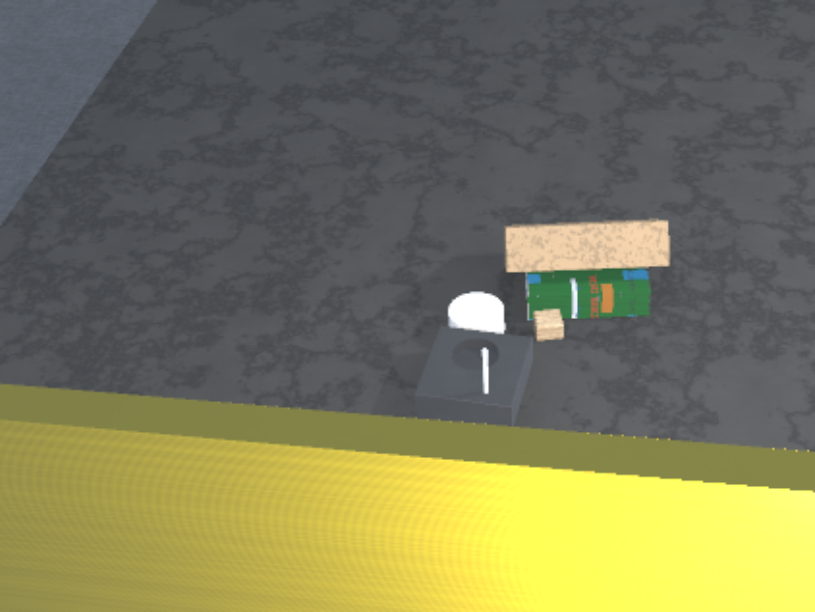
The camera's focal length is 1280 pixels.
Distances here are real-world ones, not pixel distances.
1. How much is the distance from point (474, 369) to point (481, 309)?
0.073 m.
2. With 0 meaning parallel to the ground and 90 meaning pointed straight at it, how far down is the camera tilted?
39 degrees.
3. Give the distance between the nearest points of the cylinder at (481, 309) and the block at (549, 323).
0.025 m.
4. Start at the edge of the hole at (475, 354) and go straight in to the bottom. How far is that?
0.010 m.
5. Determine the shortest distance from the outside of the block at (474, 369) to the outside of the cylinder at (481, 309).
0.008 m.
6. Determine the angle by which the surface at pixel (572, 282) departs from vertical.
90 degrees.
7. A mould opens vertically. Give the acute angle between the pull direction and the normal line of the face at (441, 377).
0 degrees.
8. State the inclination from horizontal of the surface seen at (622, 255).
56 degrees.
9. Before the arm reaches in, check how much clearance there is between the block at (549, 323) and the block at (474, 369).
0.026 m.
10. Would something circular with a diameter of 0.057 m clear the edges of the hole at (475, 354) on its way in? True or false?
False.
